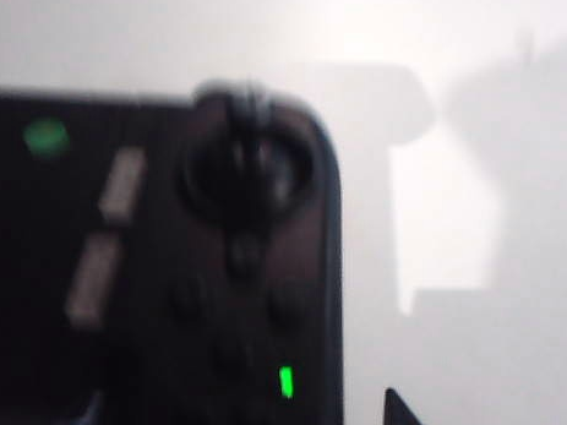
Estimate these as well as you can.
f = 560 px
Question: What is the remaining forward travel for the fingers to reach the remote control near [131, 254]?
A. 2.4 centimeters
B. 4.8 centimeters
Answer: A

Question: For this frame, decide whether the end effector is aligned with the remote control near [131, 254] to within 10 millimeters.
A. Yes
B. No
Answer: B

